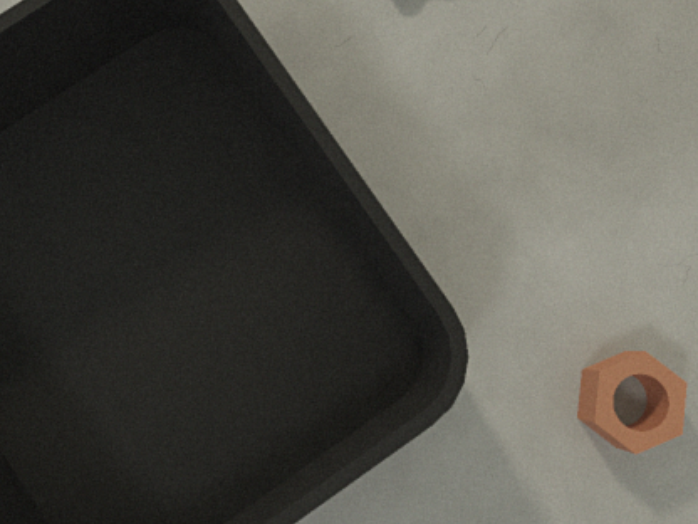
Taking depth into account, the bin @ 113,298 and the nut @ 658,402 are 20.7 cm apart.
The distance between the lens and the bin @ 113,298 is 26.4 cm.
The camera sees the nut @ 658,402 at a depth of 26.4 cm.
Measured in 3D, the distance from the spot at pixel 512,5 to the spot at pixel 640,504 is 20.0 cm.
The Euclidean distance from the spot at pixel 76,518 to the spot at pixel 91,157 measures 13.5 cm.
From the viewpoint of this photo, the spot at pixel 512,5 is 28.9 cm away.
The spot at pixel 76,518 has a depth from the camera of 25.4 cm.
